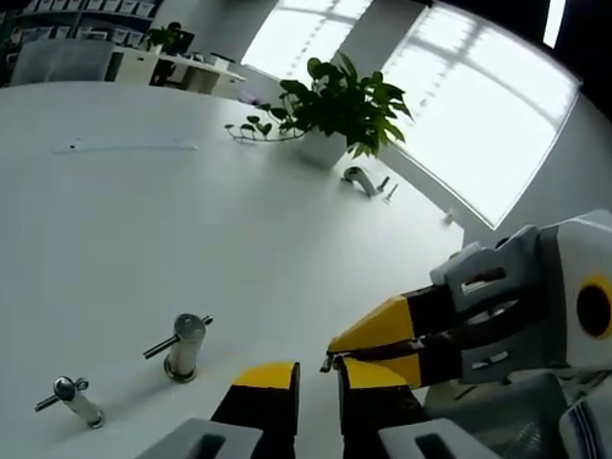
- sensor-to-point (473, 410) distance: 18.0cm
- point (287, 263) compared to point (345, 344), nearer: point (345, 344)
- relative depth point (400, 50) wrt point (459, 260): 195.9cm
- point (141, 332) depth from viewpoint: 16.5cm
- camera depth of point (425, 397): 24.4cm
